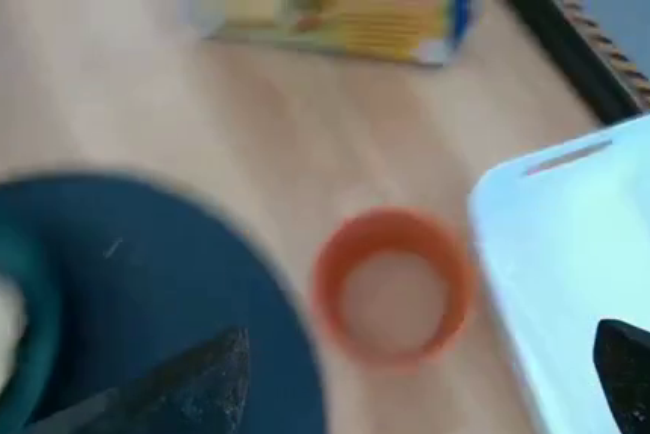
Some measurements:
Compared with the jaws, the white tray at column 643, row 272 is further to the right in the image.
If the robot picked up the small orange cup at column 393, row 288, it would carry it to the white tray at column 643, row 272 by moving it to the right in the frame.
